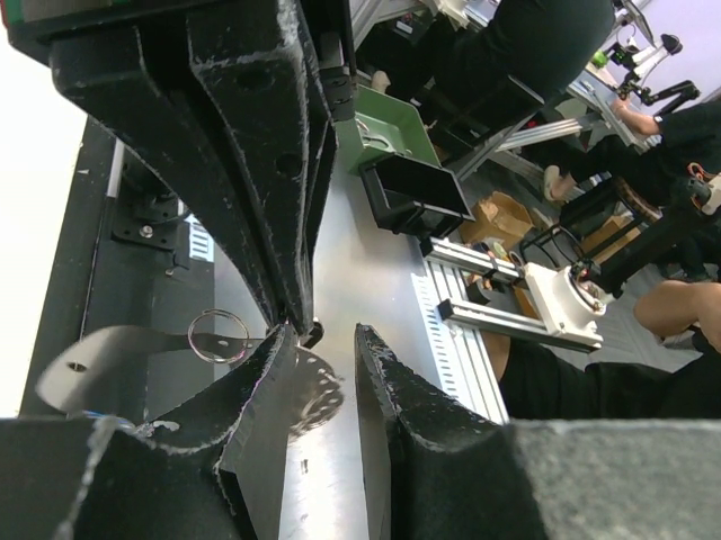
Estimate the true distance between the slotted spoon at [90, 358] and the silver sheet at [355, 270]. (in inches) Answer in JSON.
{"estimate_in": 15.1}

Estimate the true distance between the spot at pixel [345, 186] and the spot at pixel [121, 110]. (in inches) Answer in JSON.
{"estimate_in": 28.2}

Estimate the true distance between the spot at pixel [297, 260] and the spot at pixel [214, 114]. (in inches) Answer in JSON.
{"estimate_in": 2.1}

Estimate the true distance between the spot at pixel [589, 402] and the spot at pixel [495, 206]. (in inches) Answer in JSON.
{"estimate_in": 71.3}

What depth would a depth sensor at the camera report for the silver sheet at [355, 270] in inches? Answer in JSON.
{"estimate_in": 28.3}

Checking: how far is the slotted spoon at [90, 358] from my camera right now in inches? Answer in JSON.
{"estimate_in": 16.8}

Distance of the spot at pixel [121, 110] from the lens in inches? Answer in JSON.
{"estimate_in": 4.3}

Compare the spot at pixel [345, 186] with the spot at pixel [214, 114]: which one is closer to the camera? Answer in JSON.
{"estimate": "spot at pixel [214, 114]"}

